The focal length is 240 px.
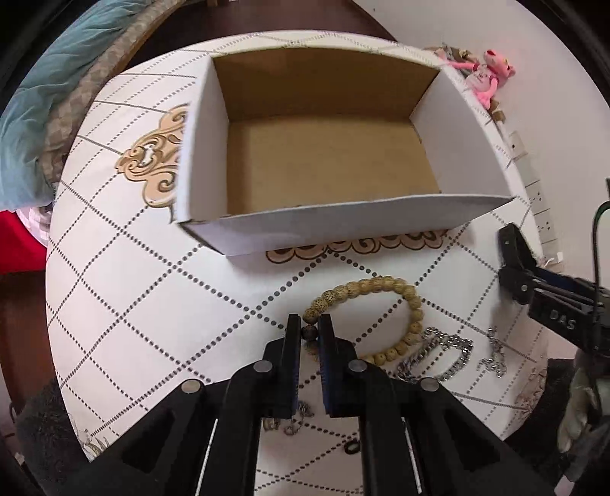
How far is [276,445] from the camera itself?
0.126 meters

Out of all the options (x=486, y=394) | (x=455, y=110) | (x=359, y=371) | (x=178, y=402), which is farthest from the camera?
(x=486, y=394)

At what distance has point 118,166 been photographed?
158 millimetres

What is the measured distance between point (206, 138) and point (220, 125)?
0.151 feet

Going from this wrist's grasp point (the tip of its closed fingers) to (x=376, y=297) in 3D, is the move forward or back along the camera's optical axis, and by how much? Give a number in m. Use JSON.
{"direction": "forward", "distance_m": 0.023}

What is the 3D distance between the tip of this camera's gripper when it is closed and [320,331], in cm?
2.5

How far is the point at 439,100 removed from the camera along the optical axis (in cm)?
13.9

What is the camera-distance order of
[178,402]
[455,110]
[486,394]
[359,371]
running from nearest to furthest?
[178,402] → [359,371] → [455,110] → [486,394]

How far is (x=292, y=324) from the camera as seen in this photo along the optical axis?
0.367 ft

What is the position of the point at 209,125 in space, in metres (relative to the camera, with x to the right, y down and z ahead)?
(-0.061, -0.083, 0.118)

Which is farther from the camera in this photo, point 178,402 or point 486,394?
point 486,394

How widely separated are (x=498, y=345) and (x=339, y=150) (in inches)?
9.24

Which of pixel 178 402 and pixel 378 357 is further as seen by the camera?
pixel 378 357

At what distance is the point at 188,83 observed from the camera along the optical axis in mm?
182

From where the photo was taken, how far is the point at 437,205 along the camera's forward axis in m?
0.105

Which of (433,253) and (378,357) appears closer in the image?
(378,357)

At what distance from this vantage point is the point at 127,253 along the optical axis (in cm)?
14.6

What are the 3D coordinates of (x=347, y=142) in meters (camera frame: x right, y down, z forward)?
(0.034, -0.097, 0.177)

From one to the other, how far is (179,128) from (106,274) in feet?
0.476

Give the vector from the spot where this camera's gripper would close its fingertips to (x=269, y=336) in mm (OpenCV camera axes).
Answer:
(-24, 15, 13)

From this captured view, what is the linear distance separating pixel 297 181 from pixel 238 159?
0.050m

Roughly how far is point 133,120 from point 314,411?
0.322 metres

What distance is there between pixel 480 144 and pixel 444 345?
154mm

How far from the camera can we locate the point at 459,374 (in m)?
0.150

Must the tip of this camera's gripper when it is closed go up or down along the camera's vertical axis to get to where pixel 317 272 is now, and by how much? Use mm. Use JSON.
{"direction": "up", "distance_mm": 26}

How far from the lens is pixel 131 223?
0.151 m

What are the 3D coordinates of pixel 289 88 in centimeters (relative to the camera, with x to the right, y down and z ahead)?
(-1.5, -14.6, 16.0)
